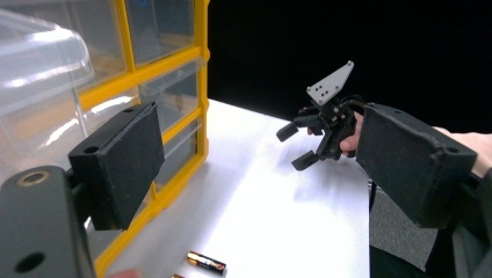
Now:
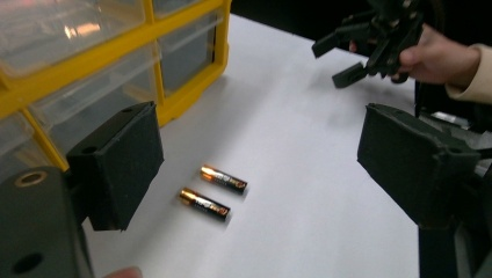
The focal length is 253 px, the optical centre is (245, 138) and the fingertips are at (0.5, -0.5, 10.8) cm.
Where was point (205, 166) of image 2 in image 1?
[191, 252]
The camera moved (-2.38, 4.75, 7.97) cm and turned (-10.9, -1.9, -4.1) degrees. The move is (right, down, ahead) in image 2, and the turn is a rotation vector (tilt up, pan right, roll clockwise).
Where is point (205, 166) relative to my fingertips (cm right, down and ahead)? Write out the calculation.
In image 1: (191, 252)
Lens distortion: small
Without the rotation = (191, 252) rotated by (10.9, 1.9, 4.1) degrees = (197, 194)
Shift in y = 194 - 166 = 28 px
Pixels from centre = 194 - 138 = 56 px
Depth = (focal length * move down - pixels from centre * move ahead) / shift = (253 * 4.75 - 56 * 7.97) / 28 = (1201.75 - 446.32) / 28 = 755.43 / 28 = 27.0 cm
Right of the camera = (x - centre x) * depth / focal length = (205 - 245) * 27.0 / 253 = -4.3 cm
Down from the camera = (y - centre y) * depth / focal length = (166 - 138) * 27.0 / 253 = 3.0 cm
Offset = (right, down, depth) - fingertips = (-4.3, 3.0, 27.0) - (0.5, -0.5, 10.8) = (-4.8, 3.5, 16.2) cm
Would the fingertips close on that exact spot? no
